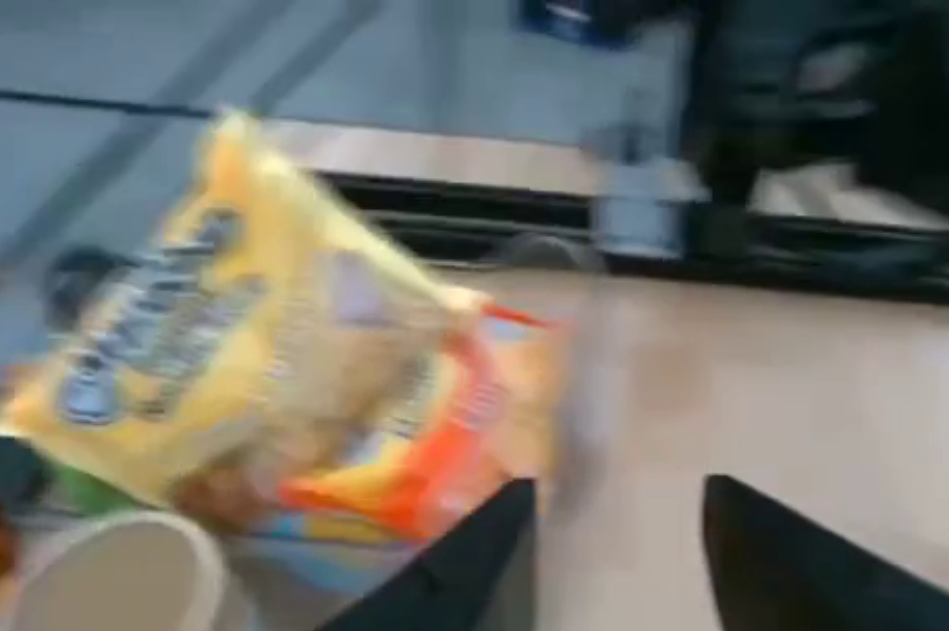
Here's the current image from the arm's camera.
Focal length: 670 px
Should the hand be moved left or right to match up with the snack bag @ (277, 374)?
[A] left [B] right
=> A
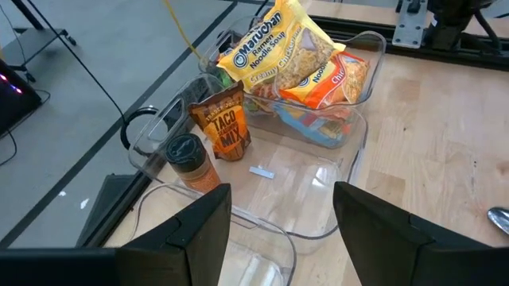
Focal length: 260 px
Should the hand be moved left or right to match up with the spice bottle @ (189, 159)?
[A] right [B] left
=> B
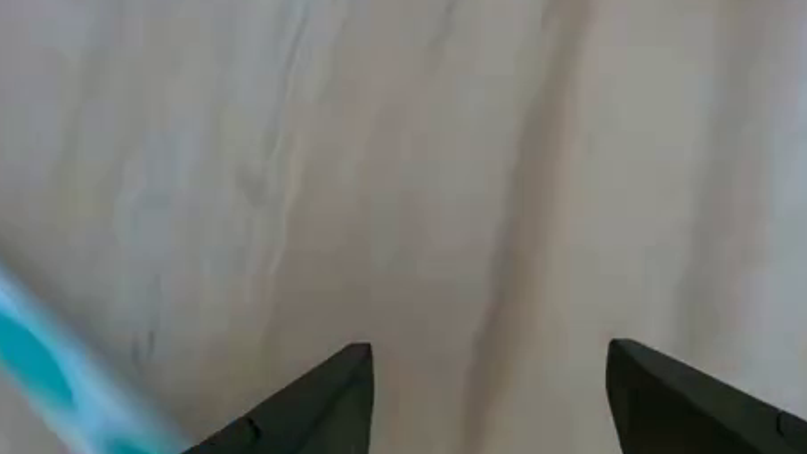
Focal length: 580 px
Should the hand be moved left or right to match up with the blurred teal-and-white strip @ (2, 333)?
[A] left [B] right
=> A
